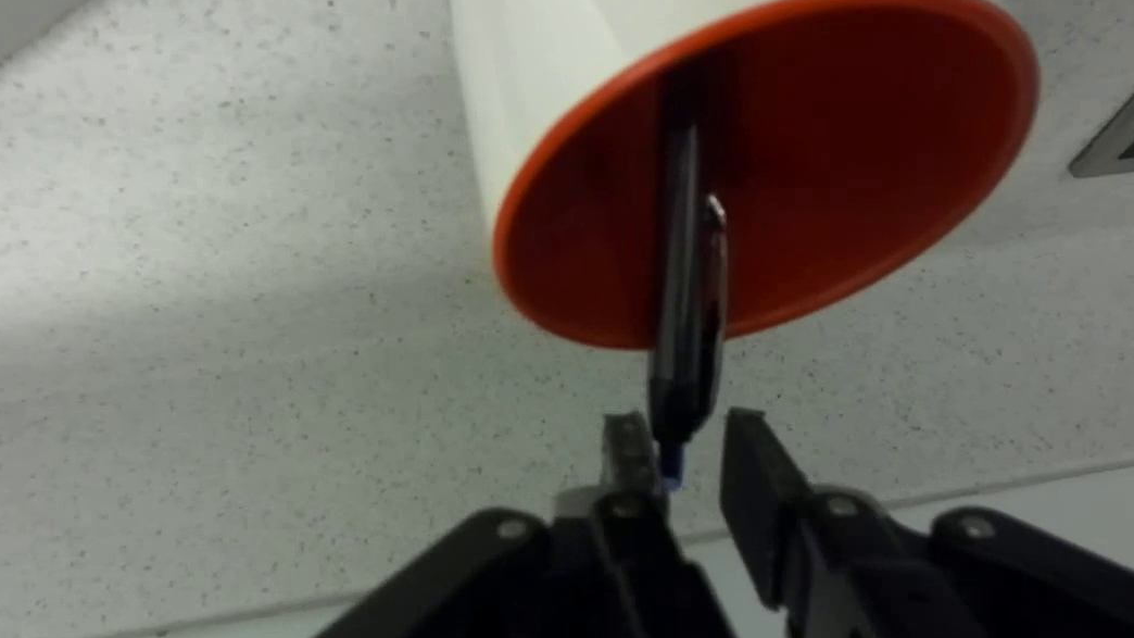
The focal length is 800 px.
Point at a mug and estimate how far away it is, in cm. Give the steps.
Pixel: (869, 75)
Edge pixels: (475, 164), (1009, 164)
Span in the image = 1009 − 475 = 534 px
Actual span ≈ 8.2 cm
Distance = focal length × actual span / span in the image = 800 × 8.2 / 534 = 12.3 cm
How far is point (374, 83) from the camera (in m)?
0.215
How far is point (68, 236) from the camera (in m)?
0.247
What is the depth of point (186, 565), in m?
0.291
